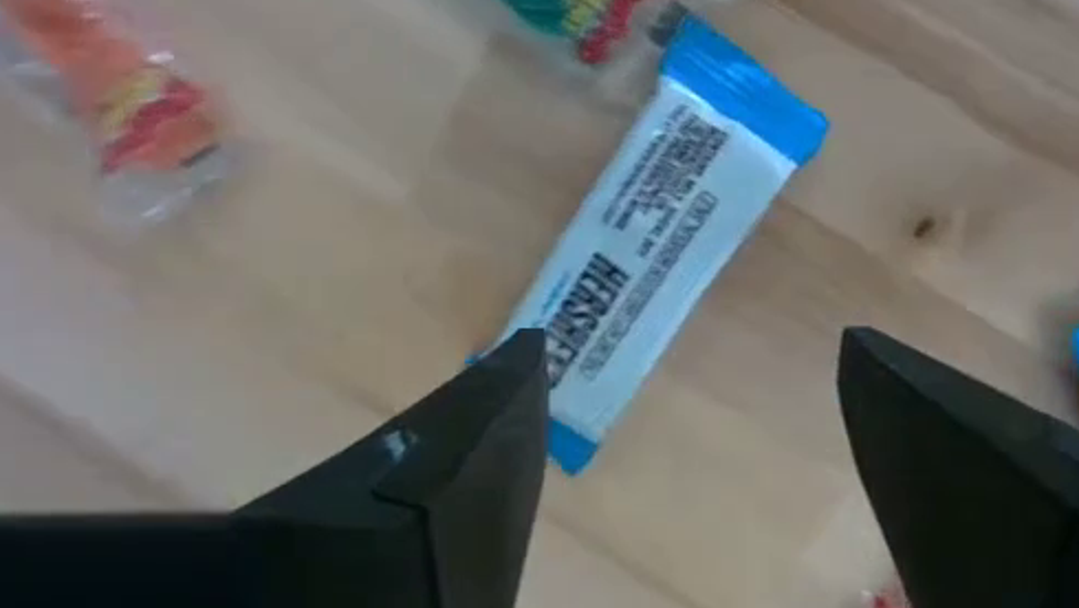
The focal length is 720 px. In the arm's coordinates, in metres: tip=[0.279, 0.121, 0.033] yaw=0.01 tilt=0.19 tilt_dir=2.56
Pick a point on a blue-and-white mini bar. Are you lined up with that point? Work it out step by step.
Blue-and-white mini bar: at (655, 272)
Spot straight below the gripper: (729, 283)
Error right in the image ~ -0.014 m
Error up in the image ~ 0.005 m
Image right, in the arm's axes = (cos(yaw), sin(yaw)) = (cos(0.01), sin(0.01)) = (1.000, 0.010)
Image up, in the arm's axes = (-sin(yaw), cos(yaw)) = (-0.010, 1.000)
Move = error right * image right + error up * image up = -0.014 * (1.000, 0.010) + 0.005 * (-0.010, 1.000) = (-0.014, 0.005) m
New position = tip + move = (0.279, 0.121) + (-0.014, 0.005) = (0.265, 0.126) m
Distance to move = sqrt((-0.014)**2 + 0.005**2) = 0.015 m
Lined up (within 0.02 m)? 0.015 < 0.02, so yes
